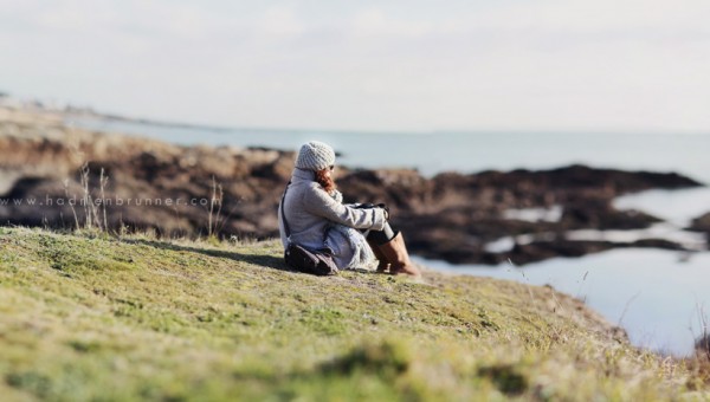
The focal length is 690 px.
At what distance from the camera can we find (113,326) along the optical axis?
19.9 feet

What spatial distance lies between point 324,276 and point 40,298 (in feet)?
15.1

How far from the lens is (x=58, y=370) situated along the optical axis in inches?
174

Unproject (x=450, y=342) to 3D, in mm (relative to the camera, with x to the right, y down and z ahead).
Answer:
(1028, 1526, 7422)

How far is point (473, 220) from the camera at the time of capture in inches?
1594

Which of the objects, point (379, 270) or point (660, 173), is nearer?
point (379, 270)

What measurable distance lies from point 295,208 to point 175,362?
18.9ft

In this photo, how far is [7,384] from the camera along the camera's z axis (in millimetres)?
4195

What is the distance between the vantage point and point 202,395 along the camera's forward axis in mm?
4137

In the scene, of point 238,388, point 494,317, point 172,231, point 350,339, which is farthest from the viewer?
point 172,231

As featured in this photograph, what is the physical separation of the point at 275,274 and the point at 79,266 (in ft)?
8.93

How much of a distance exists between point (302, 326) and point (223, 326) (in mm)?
837

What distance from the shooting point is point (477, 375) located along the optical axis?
539 cm

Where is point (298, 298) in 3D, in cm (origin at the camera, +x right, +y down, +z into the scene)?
(-72, 124, 875)

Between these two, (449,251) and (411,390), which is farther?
(449,251)

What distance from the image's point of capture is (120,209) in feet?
104

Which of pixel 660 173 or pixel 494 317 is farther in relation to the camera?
pixel 660 173

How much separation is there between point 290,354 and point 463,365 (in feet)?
4.67

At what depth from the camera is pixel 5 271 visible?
770cm

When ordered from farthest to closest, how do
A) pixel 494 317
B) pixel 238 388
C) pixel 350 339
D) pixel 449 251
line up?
1. pixel 449 251
2. pixel 494 317
3. pixel 350 339
4. pixel 238 388

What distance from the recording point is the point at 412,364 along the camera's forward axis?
4.86 metres

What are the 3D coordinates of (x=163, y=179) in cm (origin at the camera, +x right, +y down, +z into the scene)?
(-1091, -125, 3925)

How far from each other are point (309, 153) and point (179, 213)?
24322mm
